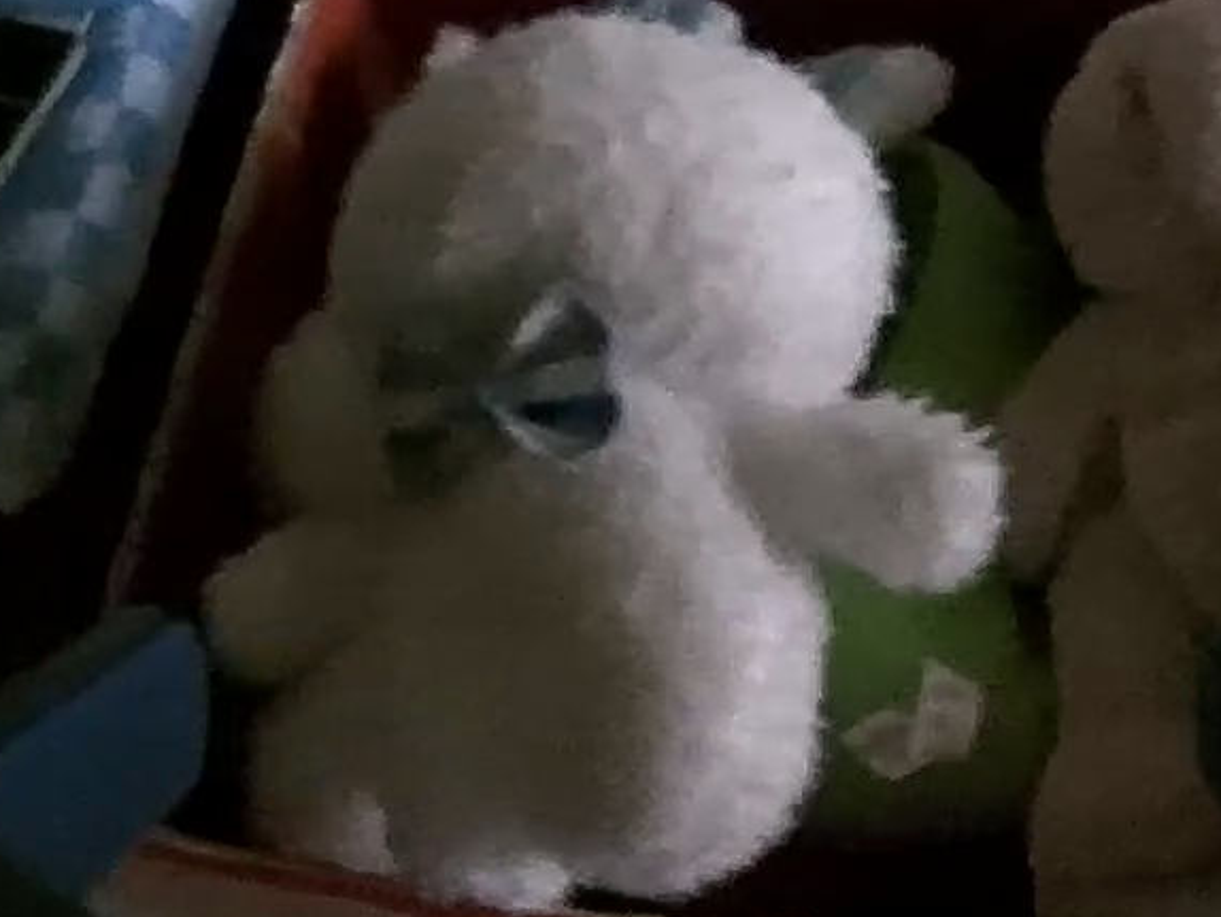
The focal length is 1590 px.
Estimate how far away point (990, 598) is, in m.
0.241
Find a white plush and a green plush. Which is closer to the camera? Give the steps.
White plush: pixel (554, 677), depth ~ 18.2 cm
Green plush: pixel (990, 294), depth ~ 25.7 cm
Depths: 18.2 < 25.7
Answer: white plush
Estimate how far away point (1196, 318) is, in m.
0.236
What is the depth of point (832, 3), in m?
0.303
